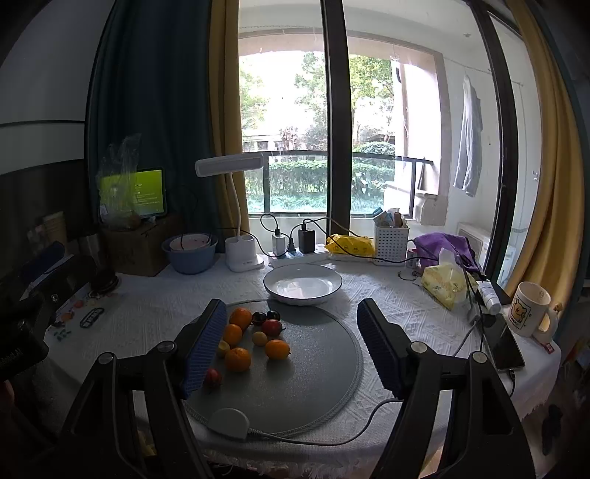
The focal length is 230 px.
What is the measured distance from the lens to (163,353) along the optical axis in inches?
2.70

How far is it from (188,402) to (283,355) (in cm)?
15.9

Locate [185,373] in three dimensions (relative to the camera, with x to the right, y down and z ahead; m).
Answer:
(-0.038, 0.048, 0.065)

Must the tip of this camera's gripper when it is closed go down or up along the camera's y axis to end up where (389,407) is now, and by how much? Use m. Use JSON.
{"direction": "down", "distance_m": 0.183}

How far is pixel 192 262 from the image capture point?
21.99 inches

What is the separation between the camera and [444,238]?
1.847 ft

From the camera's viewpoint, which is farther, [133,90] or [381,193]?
[381,193]

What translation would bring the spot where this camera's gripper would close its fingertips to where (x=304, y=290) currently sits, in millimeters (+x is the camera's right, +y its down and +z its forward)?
(27, 77, 380)

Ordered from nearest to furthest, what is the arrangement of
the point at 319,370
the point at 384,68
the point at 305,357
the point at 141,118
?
the point at 319,370
the point at 305,357
the point at 141,118
the point at 384,68

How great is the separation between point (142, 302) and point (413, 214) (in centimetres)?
243.9

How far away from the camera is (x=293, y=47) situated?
1.939 ft

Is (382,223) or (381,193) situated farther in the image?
(381,193)

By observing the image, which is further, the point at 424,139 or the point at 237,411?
the point at 424,139

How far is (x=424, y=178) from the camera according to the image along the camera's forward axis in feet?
6.919

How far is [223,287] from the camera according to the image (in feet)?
1.755

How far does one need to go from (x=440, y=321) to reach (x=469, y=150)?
1376 mm

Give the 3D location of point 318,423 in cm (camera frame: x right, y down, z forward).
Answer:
(3.2, 22.2, 20.8)

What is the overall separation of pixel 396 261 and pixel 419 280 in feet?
0.361

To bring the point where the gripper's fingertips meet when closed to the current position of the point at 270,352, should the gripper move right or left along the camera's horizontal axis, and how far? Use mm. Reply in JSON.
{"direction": "left", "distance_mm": 33}

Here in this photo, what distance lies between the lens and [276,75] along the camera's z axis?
63.4cm

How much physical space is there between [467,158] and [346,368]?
6.036 ft

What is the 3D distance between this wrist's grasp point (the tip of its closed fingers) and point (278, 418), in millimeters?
204

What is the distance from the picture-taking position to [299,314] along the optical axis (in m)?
0.432

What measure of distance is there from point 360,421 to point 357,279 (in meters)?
0.386

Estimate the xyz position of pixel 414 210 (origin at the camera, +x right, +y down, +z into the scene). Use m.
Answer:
(1.307, -0.322, 2.147)

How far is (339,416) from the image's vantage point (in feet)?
0.717

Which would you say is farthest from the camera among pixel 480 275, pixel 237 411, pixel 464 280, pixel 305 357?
pixel 480 275
